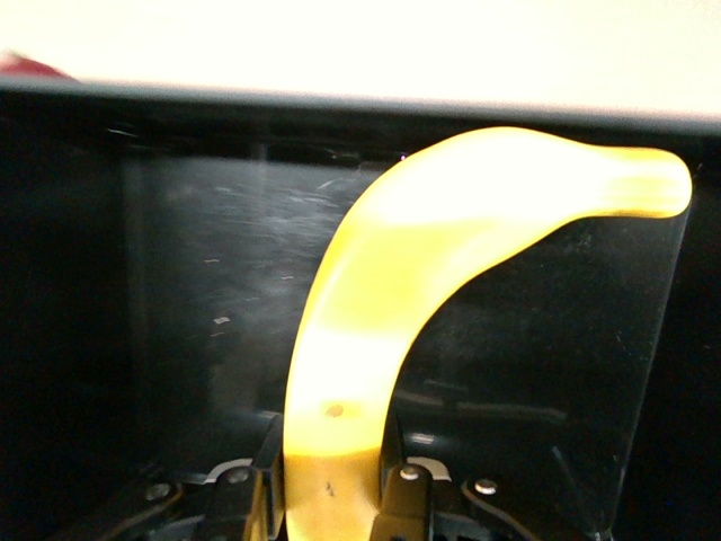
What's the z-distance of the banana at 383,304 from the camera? ~11.9cm.
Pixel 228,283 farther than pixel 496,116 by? ~12.0cm.
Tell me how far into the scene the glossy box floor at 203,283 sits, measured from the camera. ~25.6cm.
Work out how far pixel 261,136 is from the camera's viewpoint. ~22.8cm.
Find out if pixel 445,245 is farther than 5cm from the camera Yes.
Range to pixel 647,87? ~20.6cm.
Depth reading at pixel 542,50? ~20.8cm.
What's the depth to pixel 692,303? ~21.2cm.
